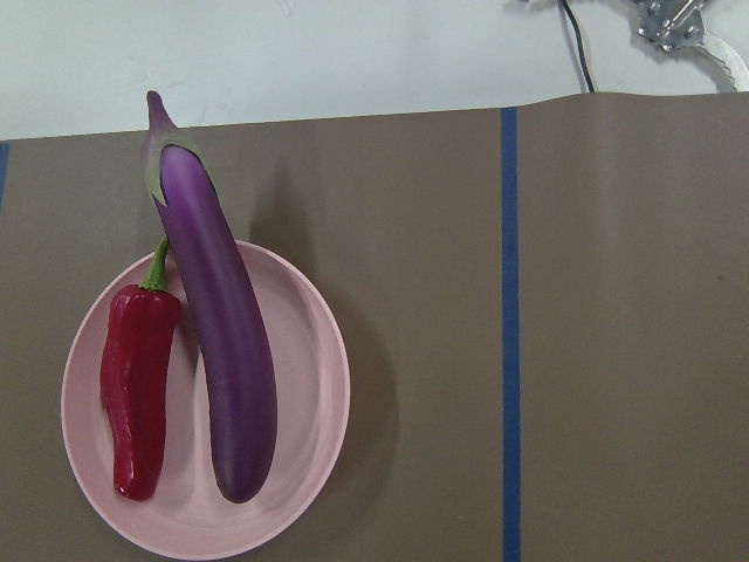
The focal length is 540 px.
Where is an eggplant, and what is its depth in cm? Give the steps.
Location: (229, 328)
Endpoints: (176, 126), (260, 489)
Size in pixels = sqrt((260 - 176)^2 + (489 - 126)^2) = 373 px
Real size ≈ 22.4 cm
Distance from the camera = focal length * real size / size in pixels = 540 * 22.4 / 373 = 32.4 cm
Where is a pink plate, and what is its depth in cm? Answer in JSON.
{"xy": [189, 521], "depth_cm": 34.7}
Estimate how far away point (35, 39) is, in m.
0.59
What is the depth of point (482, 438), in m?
0.33
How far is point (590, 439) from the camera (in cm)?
31.9
